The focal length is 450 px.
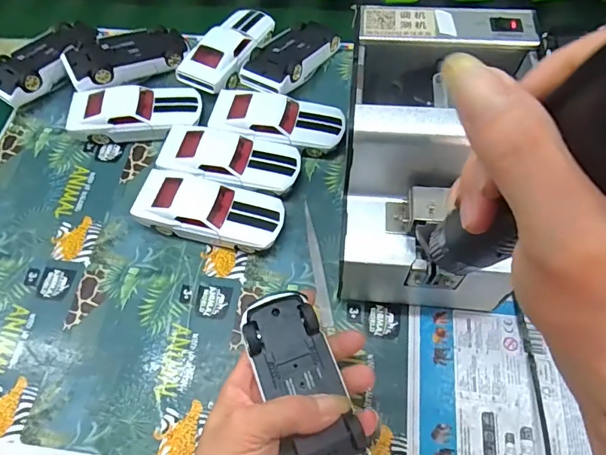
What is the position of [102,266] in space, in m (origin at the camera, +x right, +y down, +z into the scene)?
(-0.176, 0.034, 0.393)

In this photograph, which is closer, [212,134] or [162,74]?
[212,134]

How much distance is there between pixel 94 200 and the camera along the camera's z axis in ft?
1.39

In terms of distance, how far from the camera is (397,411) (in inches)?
12.96

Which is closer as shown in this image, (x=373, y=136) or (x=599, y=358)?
(x=599, y=358)

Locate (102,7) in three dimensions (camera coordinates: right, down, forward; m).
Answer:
(-0.263, -0.288, 0.587)

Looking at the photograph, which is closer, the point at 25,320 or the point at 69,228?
the point at 25,320

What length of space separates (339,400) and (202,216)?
185mm

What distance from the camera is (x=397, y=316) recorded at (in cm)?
36.2

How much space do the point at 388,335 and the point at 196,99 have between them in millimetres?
296

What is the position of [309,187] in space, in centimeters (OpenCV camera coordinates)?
(0.6, -3.7, 42.3)

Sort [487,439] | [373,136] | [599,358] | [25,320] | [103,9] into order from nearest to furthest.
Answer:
[599,358] < [373,136] < [487,439] < [25,320] < [103,9]

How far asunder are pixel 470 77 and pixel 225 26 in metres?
0.42

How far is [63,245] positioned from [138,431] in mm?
180

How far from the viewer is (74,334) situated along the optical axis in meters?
0.37

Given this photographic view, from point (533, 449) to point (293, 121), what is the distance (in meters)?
0.33

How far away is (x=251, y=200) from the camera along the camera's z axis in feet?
1.29

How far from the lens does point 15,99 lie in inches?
17.73

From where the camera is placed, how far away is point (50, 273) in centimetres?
39.0

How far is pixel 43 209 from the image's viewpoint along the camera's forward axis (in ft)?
1.38

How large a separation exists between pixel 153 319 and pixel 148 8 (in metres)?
0.43

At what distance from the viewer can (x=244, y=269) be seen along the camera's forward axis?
1.269ft

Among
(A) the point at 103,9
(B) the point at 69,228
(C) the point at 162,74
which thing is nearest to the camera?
(B) the point at 69,228
